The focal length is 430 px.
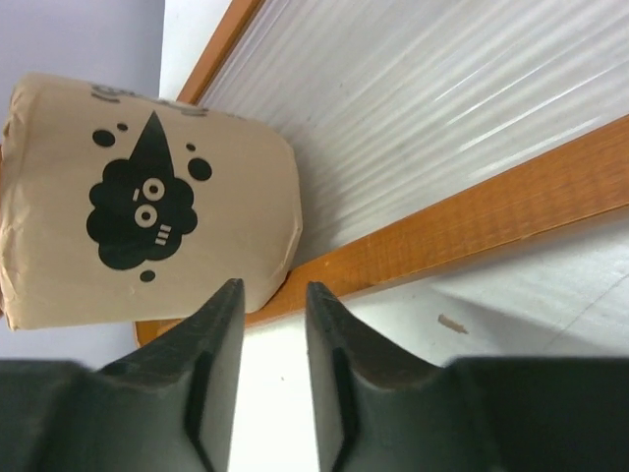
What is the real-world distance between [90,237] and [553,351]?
0.508ft

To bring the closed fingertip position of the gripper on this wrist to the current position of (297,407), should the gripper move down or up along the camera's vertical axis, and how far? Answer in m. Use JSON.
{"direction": "down", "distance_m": 0.076}

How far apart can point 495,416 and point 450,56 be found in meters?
0.150

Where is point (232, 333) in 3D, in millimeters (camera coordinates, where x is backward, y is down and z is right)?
(-118, 27, -23)

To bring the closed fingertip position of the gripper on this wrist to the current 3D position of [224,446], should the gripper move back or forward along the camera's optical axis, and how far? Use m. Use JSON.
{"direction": "back", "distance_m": 0.042}

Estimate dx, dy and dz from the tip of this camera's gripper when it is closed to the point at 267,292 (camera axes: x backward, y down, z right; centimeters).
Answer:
(-5.5, 0.9, -0.8)

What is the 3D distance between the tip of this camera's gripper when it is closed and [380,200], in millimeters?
64

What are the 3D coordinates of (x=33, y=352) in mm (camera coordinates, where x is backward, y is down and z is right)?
(-473, 137, -329)

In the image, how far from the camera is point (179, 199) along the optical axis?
0.165 metres

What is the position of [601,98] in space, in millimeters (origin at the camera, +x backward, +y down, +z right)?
(-118, -36, 76)

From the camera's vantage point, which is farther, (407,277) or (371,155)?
(371,155)

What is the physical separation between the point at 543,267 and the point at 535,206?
31 millimetres

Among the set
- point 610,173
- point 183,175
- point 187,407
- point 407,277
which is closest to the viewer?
point 187,407

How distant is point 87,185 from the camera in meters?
0.146

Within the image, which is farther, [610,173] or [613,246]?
[613,246]

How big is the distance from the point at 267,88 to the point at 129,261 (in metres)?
0.147

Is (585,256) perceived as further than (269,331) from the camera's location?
No

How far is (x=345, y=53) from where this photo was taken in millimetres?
202

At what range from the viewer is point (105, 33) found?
43.7 centimetres

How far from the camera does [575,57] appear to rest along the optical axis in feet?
0.404

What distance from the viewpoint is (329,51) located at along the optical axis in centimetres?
21.1

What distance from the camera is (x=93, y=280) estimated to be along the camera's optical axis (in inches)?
6.07

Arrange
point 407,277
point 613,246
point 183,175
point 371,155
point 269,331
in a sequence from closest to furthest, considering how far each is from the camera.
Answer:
point 613,246 → point 407,277 → point 183,175 → point 371,155 → point 269,331

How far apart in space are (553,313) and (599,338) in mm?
13

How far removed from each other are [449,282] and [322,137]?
0.326 feet

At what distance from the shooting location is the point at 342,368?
0.075m

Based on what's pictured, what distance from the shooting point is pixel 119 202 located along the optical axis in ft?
0.499
